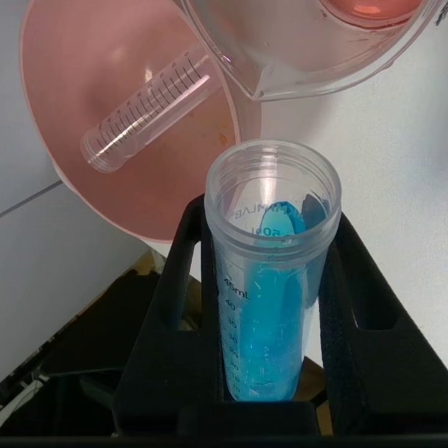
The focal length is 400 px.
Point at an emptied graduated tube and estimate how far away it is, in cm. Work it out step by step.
Pixel: (177, 89)
Edges: (135, 92), (165, 129)
Size in the image = √((165 − 135)² + (129 − 92)²) = 48 px
Actual size ≈ 2.7 cm
Distance from the camera = focal length × actual size ÷ size in the image = 400 × 2.7 ÷ 48 = 22.5 cm
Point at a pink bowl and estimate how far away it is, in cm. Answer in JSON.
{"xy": [94, 41], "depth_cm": 24.3}
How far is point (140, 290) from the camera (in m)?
1.048
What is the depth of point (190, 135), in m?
0.279
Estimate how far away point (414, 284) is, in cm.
26.4
